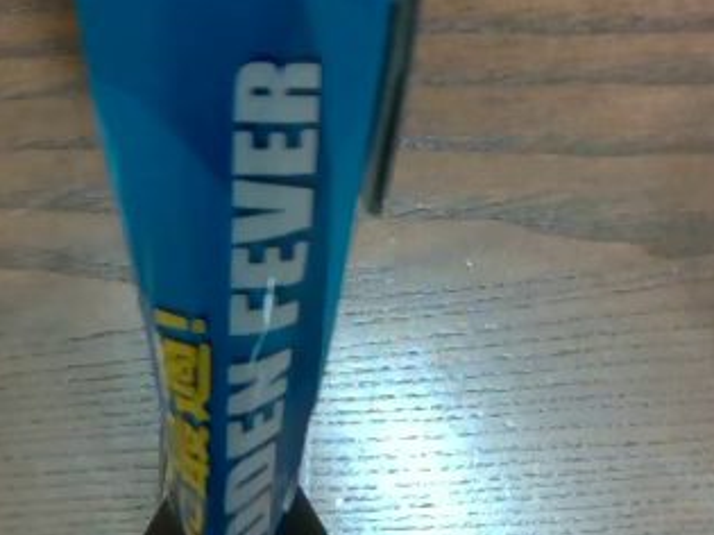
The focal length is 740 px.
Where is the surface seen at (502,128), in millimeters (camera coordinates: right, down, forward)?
(29, -29, 160)

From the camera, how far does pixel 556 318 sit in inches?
6.98

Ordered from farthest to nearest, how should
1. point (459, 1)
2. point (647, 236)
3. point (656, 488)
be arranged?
point (656, 488), point (647, 236), point (459, 1)

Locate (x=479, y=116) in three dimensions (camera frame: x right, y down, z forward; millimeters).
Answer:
(24, -31, 159)

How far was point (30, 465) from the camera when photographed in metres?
0.175

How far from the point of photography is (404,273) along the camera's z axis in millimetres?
169

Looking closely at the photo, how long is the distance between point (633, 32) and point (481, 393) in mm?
84

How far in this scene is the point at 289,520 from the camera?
0.257ft

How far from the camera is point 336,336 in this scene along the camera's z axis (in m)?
0.172

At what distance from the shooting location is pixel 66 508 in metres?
0.181

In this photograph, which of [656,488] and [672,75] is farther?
[656,488]

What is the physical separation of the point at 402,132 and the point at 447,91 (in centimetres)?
1.2

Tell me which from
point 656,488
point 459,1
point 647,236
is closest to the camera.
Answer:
point 459,1

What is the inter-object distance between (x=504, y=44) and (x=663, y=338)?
0.254ft

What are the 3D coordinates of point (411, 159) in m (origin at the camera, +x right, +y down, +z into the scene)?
(0.011, -0.023, 0.160)

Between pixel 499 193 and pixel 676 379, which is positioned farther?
pixel 676 379

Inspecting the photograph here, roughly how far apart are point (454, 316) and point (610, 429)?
0.049 metres

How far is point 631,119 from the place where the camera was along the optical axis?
0.535 ft

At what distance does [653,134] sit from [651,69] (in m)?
0.014

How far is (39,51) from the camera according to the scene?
0.465 feet

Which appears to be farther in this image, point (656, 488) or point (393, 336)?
point (656, 488)

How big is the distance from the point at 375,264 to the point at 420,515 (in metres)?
0.069

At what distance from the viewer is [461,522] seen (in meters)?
0.195
